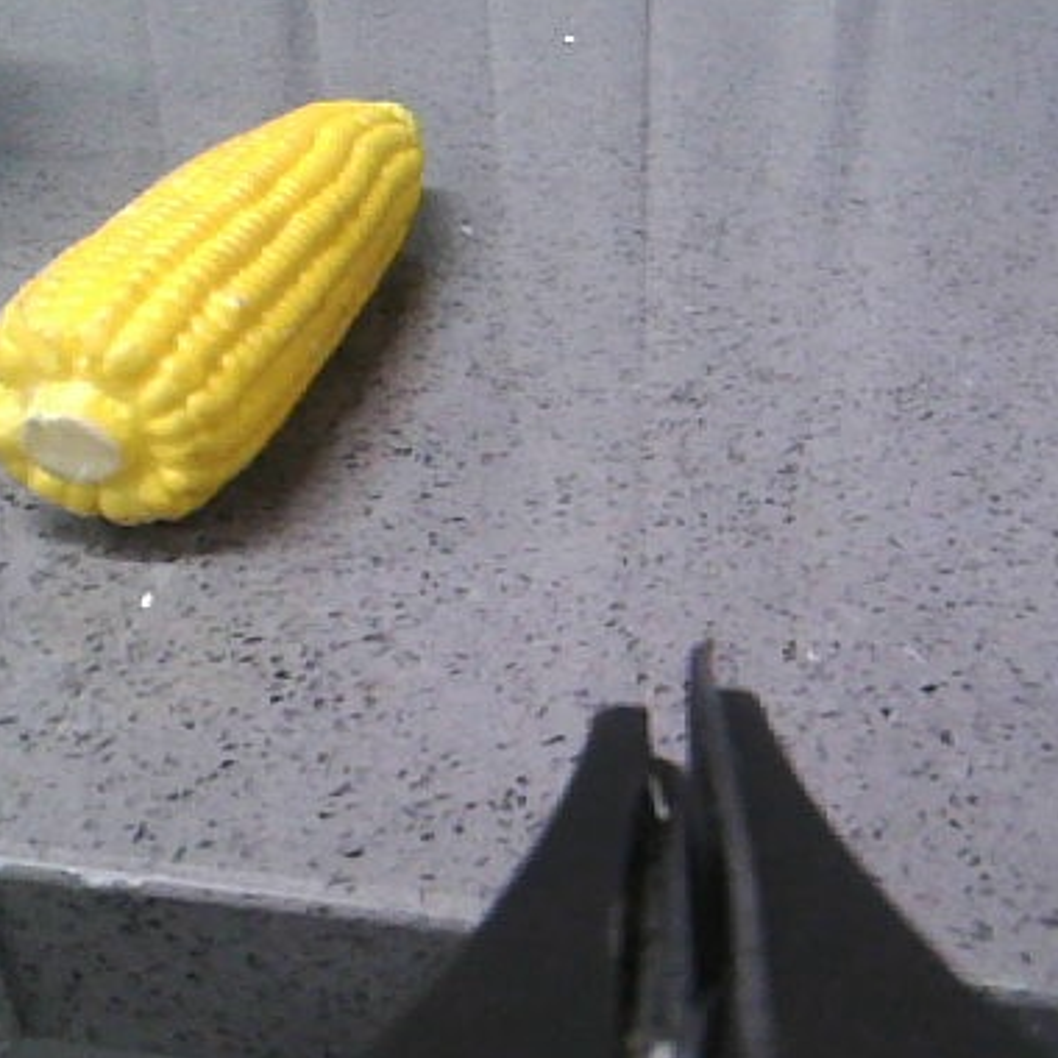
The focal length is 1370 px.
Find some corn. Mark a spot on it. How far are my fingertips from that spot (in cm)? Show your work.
Where the fingertips would meet: at (689, 806), depth ≈ 11.7 cm
Corn: at (204, 307), depth ≈ 24.9 cm
Ahead = object depth - fingertip depth = 24.9 - 11.7 = 13.2 cm
Right of the fingertips ≈ -8.4 cm
Down from the fingertips ≈ -5.4 cm
Distance = sqrt(ahead^2 + right^2 + down^2) = sqrt(13.2^2 + (-8.4)^2 + (-5.4)^2) = 16.6 cm
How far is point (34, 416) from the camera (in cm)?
23.4
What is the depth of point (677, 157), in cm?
44.6
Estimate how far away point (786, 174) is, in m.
0.437
